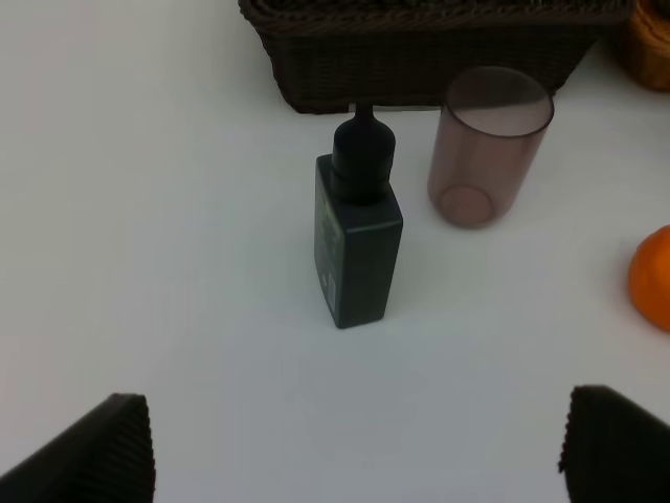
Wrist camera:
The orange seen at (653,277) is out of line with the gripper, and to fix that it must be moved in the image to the left.
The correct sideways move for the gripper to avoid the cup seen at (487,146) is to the left.
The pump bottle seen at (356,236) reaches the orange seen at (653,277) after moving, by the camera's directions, 18.8 centimetres right, 2.4 centimetres down and 6.6 centimetres forward.
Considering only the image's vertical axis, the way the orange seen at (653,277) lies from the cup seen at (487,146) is down.
